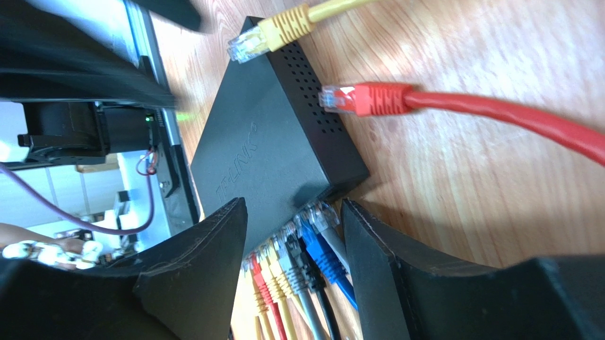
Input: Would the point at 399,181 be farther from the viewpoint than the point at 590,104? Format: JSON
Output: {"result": true}
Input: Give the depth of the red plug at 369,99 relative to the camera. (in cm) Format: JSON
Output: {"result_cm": 12.0}
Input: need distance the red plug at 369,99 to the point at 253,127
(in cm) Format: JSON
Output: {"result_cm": 7.0}
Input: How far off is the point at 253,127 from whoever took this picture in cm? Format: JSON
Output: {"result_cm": 16.6}
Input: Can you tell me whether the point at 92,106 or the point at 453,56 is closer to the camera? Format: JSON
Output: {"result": "point at 453,56"}
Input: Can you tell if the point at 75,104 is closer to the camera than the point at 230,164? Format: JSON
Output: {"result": false}
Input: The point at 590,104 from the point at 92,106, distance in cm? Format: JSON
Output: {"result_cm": 45.0}
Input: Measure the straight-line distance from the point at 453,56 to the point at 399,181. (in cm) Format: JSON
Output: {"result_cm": 5.0}
